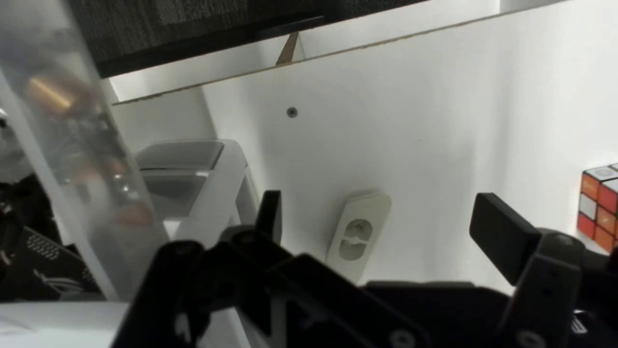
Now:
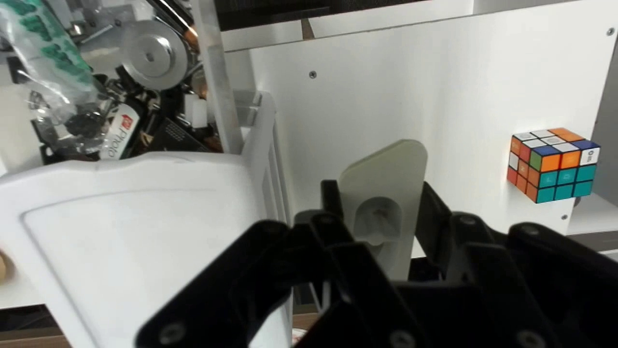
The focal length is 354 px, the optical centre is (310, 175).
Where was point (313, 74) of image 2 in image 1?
[292, 112]
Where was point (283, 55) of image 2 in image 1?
[248, 89]
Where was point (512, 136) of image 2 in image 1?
[584, 173]
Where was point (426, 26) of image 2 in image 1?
[450, 32]
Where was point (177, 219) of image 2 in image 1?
out of view
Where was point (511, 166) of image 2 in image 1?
[583, 212]
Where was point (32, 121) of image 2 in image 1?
out of view
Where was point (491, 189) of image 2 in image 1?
hidden
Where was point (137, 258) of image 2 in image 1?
out of view
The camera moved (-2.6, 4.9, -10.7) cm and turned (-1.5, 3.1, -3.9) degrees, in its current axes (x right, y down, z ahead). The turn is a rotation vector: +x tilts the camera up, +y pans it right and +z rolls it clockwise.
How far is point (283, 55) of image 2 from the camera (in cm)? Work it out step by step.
In image 1: (248, 89)
Lens distortion: small
With the camera's turn undone = (248, 89) rotated by (1.5, -3.1, 3.9) degrees = (234, 73)
Shift in x = 234 - 283 = -49 px
Pixels from centre = 234 - 310 = -76 px
Depth = (focal length * move right - pixels from centre * move ahead) / shift = (354 * (-2.6) - (-76) * (-10.7)) / (-49) = (-920.4 - 813.2) / (-49) = -1733.6 / (-49) = 35.4 cm
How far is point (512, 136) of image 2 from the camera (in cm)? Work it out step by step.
In image 1: (584, 173)
Lens distortion: small
With the camera's turn undone = (584, 173) rotated by (1.5, -3.1, 3.9) degrees = (554, 181)
Shift in y = 181 - 136 = 45 px
Pixels from centre = 181 - 175 = 6 px
Depth = (focal length * move down - pixels from centre * move ahead) / shift = (354 * 4.9 - 6 * (-10.7)) / 45 = (1734.6 - (-64.2)) / 45 = 1798.8 / 45 = 40.0 cm
